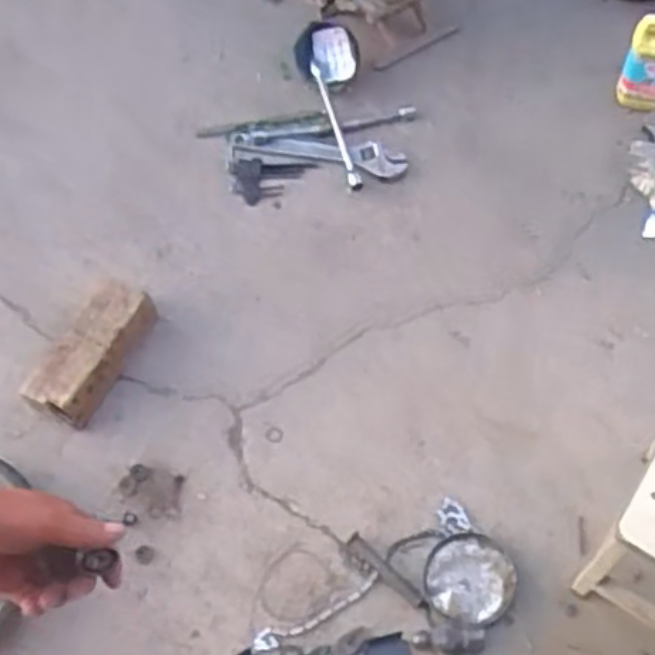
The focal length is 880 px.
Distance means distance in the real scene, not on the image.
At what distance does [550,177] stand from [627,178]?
15.7 cm

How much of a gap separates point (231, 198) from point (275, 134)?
161 mm

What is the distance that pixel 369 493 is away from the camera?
1474 millimetres

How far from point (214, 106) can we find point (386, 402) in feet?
2.407

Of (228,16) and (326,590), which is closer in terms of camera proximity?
(326,590)

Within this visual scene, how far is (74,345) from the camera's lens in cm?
149.8

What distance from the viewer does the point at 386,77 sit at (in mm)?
1870

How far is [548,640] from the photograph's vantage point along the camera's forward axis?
1348 millimetres

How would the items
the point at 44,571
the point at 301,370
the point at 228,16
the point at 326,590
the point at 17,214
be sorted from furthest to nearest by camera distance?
the point at 228,16
the point at 17,214
the point at 301,370
the point at 326,590
the point at 44,571

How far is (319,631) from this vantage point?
1.352m

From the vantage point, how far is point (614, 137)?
1791 millimetres

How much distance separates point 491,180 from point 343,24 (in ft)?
1.455

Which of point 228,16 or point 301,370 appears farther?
point 228,16

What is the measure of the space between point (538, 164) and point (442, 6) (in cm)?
39.7

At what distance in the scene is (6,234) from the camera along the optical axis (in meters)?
1.712

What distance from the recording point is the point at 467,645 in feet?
4.361

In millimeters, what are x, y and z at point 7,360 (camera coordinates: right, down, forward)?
(-549, 58, 1602)

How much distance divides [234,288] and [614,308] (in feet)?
2.321

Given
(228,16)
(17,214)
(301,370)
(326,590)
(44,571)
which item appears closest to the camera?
(44,571)

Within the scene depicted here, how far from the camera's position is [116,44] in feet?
6.195

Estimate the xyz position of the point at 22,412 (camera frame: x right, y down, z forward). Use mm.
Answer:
(-512, 144, 1558)

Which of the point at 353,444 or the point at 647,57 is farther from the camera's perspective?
the point at 647,57

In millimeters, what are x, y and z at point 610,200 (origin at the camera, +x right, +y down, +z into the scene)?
(576, -261, 1742)
